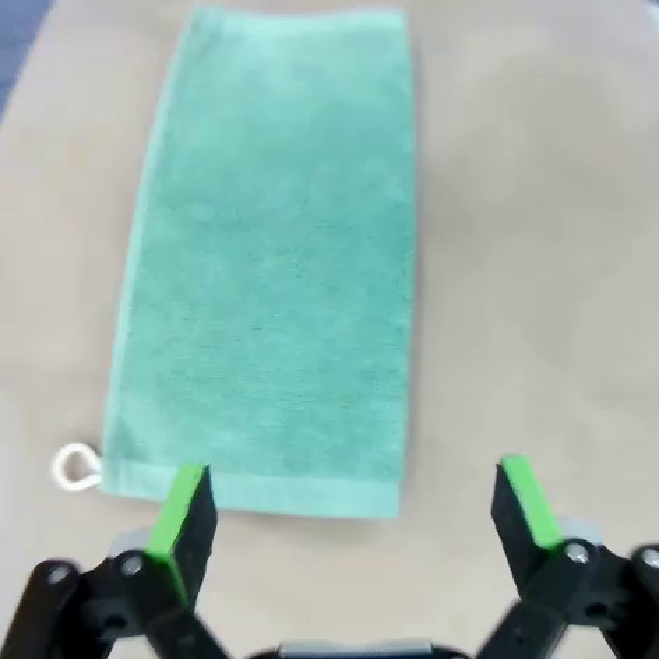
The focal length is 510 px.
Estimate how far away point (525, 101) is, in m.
0.35
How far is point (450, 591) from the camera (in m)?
0.27
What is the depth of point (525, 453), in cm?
29.1
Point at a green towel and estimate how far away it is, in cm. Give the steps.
Location: (274, 256)
Endpoints: (128, 250), (415, 268)
Apparent size = √((415 - 128)² + (268 - 250)²) = 288 px
True size ≈ 17.6 cm
Distance = focal length × true size / apparent size = 510 × 17.6 / 288 = 31.2 cm
